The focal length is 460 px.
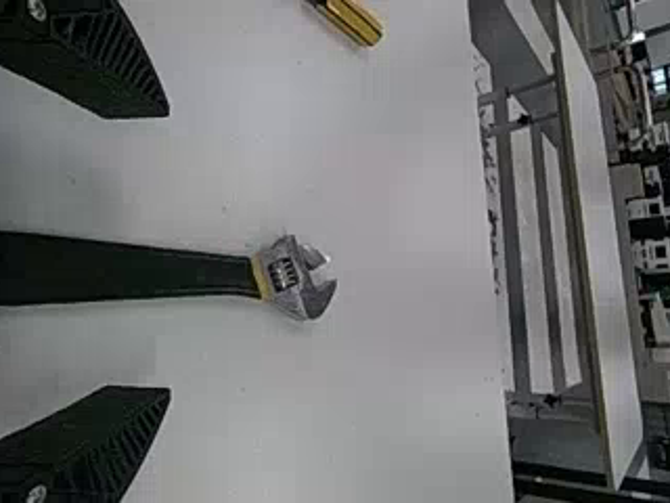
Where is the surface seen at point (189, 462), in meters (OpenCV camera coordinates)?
(-0.066, 0.095, 0.205)

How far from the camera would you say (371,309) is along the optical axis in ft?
1.097

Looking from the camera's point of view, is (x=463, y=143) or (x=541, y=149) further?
(x=541, y=149)

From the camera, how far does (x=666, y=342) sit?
8132 millimetres

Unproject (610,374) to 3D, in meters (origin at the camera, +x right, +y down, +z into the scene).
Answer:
(0.663, 0.295, 1.085)

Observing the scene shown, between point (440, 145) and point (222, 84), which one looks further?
point (440, 145)

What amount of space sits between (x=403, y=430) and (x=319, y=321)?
0.416 feet

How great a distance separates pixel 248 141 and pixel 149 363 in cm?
13.1

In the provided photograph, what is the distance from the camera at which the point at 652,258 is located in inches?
310.35

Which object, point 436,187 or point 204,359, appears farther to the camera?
point 436,187

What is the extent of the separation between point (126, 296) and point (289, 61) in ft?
0.626

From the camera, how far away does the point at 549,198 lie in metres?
3.968

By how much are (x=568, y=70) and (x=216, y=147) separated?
1230mm

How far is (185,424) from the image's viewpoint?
0.677 feet

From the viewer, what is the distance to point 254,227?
255 millimetres

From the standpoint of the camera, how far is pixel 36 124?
0.173 m

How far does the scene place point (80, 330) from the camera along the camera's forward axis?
0.175m

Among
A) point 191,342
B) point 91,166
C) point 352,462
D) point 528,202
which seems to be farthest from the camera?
point 528,202

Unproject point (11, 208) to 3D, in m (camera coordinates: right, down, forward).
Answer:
(-0.116, -0.016, 0.163)

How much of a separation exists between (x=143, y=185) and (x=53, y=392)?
0.092 m

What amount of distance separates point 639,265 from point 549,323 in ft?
19.289

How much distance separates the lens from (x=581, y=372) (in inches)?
156.49

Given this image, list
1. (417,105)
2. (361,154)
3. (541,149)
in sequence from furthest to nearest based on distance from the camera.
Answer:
(541,149), (417,105), (361,154)
